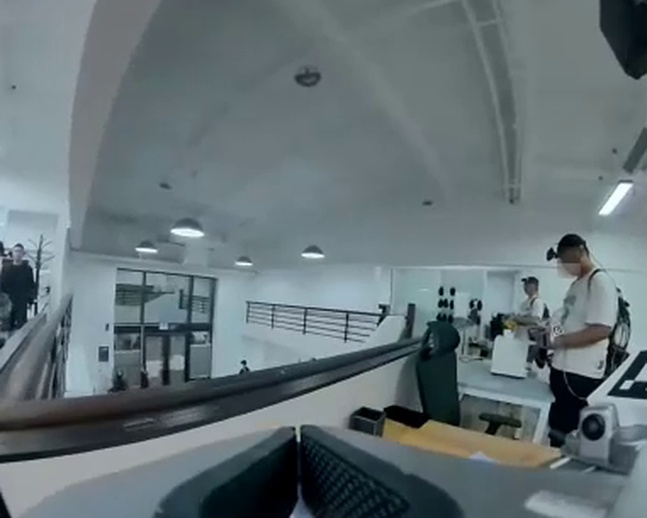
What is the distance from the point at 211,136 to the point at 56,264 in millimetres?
3137

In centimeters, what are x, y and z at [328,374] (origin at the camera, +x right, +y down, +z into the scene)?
(2.0, 33.4, 69.6)

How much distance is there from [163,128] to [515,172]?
5326mm

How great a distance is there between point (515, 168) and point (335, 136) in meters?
2.933

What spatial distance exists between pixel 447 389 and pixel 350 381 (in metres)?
0.812

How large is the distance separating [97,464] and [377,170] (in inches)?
187.94

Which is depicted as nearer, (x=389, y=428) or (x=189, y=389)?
(x=189, y=389)

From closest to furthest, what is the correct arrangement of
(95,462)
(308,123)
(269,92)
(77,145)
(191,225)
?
(95,462)
(77,145)
(269,92)
(308,123)
(191,225)

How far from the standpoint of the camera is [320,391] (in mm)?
610

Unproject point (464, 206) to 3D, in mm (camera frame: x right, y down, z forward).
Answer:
(2988, -1176, 5258)

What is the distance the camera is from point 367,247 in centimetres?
641.5

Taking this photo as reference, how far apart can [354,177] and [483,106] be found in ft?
7.858

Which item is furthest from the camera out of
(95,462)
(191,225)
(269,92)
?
(191,225)

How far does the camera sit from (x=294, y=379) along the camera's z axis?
606mm

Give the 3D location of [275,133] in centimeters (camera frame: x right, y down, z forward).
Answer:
(-62.6, -177.5, 346.0)

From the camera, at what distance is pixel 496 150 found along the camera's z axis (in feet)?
11.502

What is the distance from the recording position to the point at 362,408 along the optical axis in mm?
768

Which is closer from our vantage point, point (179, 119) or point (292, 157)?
point (179, 119)

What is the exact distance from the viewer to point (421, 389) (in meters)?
1.035

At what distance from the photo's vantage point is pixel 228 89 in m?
2.584

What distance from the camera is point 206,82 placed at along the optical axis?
2.435 metres

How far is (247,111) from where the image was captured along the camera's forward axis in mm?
2975

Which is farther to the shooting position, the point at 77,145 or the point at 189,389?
the point at 77,145
